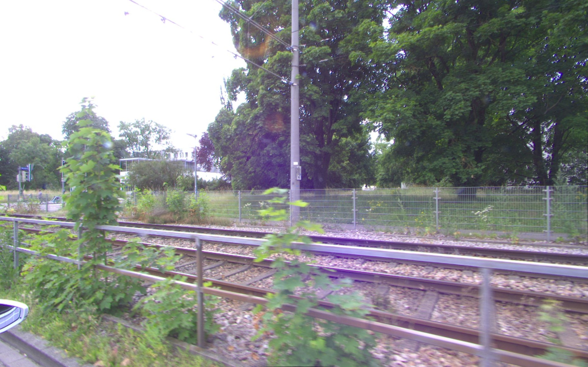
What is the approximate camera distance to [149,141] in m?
74.1

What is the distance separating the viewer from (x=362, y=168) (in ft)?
153

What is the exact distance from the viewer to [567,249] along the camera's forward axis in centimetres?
697

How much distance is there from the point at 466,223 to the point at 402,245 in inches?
171

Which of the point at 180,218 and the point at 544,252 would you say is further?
the point at 180,218

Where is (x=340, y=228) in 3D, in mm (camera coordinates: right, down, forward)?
(1600, 1324, 10537)

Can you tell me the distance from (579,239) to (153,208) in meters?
15.4

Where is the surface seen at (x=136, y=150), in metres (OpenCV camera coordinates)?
(-39.07, -9.14, 74.24)

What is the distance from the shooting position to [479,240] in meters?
8.16

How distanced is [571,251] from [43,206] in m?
28.3

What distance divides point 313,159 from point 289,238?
55.4 ft

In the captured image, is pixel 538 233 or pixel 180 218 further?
pixel 180 218

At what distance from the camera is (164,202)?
14.9 metres

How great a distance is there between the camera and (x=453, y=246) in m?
7.70

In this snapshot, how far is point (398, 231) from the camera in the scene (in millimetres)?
9520

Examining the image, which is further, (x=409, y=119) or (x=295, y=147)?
(x=295, y=147)

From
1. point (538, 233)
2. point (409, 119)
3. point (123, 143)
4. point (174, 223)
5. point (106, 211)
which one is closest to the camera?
point (106, 211)

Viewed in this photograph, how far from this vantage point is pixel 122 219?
11.7ft

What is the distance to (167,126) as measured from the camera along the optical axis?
75.5 metres

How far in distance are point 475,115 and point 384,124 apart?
4.11 m

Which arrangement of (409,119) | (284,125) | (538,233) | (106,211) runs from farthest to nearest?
(284,125)
(409,119)
(538,233)
(106,211)

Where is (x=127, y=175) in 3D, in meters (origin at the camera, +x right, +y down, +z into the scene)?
(-1.90, -0.15, 3.43)

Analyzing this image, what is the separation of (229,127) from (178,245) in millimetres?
8869
